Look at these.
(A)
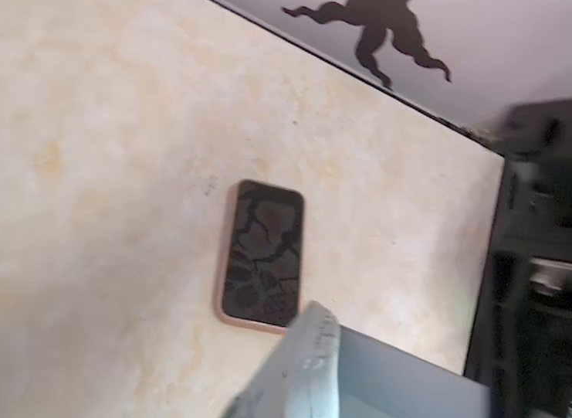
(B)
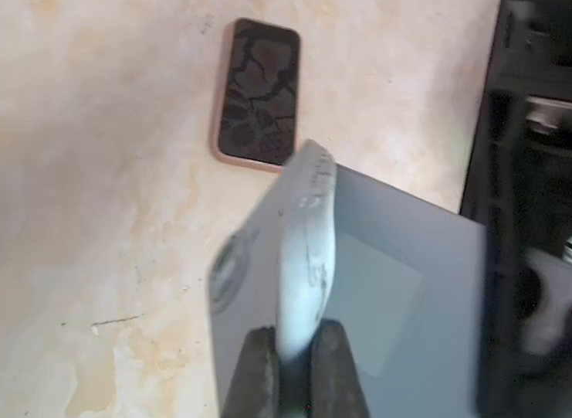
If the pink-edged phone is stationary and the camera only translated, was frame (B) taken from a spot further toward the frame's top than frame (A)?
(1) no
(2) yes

1

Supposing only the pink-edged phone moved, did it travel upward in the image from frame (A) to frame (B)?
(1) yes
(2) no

1

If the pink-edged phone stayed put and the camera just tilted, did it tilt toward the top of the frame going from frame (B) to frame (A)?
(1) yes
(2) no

1

